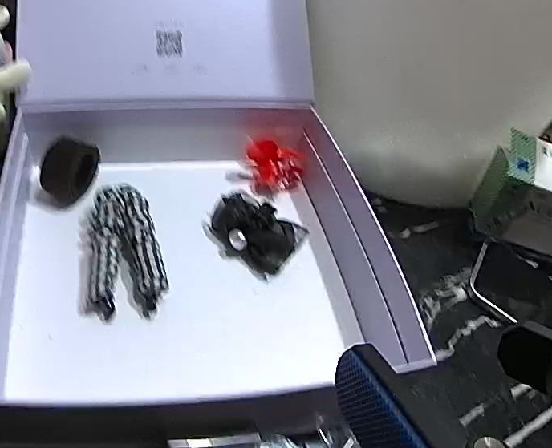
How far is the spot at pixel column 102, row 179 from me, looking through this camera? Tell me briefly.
Looks like 13.7 in.

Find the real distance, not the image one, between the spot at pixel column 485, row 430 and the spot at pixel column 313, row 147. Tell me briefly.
Around 9.4 in.

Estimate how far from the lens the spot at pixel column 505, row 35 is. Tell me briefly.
Looks like 12.3 in.

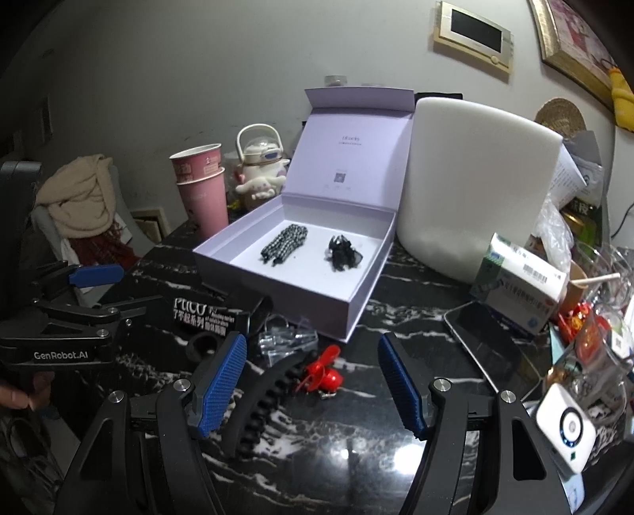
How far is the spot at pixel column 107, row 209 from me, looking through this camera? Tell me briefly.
Looks like 27.3 in.

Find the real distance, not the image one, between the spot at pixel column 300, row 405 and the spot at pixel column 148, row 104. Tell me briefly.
Around 42.8 in.

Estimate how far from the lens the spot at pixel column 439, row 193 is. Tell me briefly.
Looks like 11.8 in.

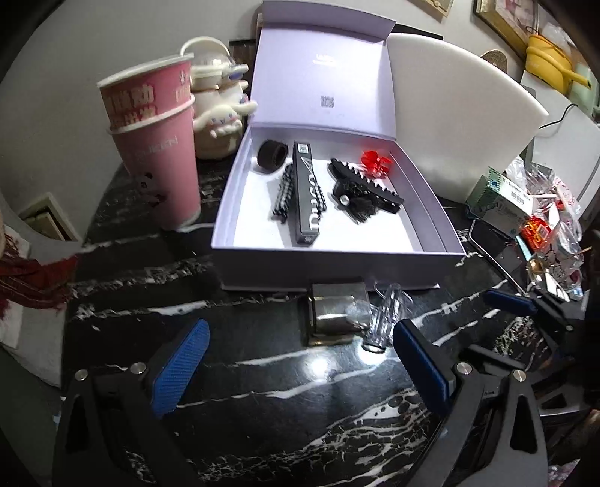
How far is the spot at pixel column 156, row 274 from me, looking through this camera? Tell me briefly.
Looks like 7.8 in.

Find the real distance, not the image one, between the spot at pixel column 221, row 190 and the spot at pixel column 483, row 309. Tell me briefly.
Around 14.3 in.

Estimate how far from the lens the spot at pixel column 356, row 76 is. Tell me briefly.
Looks like 10.9 in.

